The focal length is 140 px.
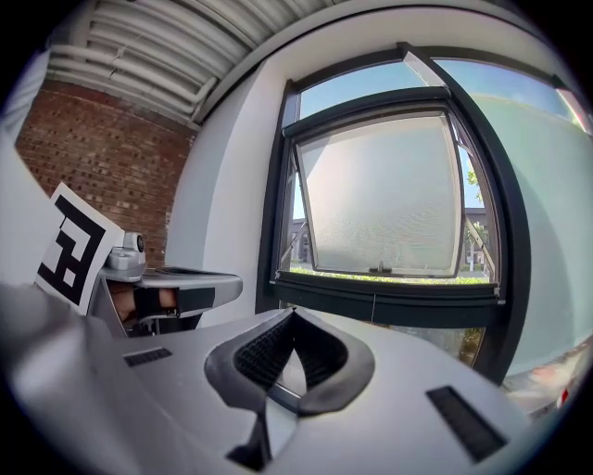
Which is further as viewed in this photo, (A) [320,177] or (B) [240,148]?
(A) [320,177]

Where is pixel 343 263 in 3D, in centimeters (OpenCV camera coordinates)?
(27.3, 14.0, 78.6)

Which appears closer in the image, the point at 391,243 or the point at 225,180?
the point at 225,180

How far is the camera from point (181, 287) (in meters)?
0.090

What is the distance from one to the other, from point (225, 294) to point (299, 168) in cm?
77.1

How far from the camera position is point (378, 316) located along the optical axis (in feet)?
1.151

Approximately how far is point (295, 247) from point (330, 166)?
0.471m

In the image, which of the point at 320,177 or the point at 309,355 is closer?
the point at 309,355

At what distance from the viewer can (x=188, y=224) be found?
0.549 metres

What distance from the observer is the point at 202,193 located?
493mm

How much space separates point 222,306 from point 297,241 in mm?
474

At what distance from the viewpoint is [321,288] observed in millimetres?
467

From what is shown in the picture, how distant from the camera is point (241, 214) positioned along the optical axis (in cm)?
52.0

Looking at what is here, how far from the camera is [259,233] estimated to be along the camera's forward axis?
23.76 inches

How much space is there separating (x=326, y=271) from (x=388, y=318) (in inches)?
20.34

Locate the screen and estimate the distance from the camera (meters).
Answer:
[384,195], 0.590 meters

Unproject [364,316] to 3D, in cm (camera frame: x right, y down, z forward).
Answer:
(20.9, 23.5, 37.4)

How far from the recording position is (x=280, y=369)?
0.273 feet
